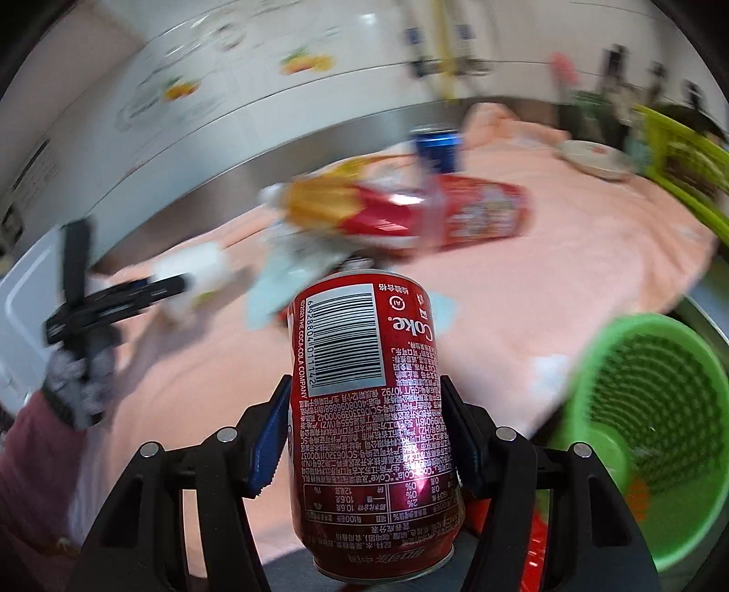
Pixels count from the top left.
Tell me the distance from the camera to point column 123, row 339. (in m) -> 0.340 m or so.
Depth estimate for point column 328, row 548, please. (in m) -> Close to 0.063 m.
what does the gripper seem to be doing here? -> holding a drink can upside down
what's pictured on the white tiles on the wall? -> orange and yellow fruit designs
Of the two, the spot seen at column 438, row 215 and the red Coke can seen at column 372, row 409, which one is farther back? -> The spot seen at column 438, row 215.
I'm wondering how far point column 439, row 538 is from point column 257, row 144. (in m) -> That's roughly 0.588 m.
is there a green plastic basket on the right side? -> yes, there's a green basket on the right.
